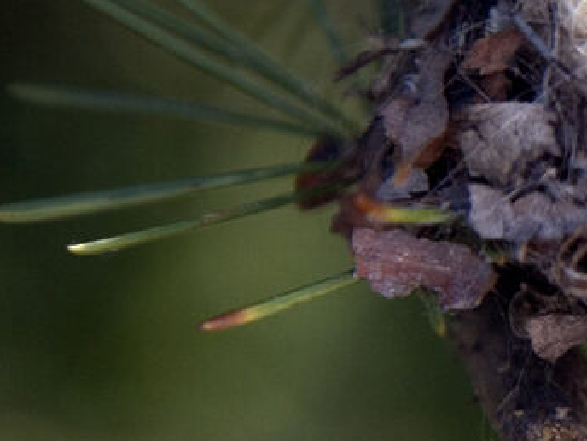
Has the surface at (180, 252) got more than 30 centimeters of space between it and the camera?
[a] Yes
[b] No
[b] No
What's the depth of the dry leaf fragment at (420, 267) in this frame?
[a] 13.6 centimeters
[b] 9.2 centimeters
[a] 13.6 centimeters
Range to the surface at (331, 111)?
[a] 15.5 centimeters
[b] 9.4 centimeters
[a] 15.5 centimeters
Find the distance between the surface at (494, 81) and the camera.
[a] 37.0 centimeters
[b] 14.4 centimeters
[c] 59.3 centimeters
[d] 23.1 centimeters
[b] 14.4 centimeters
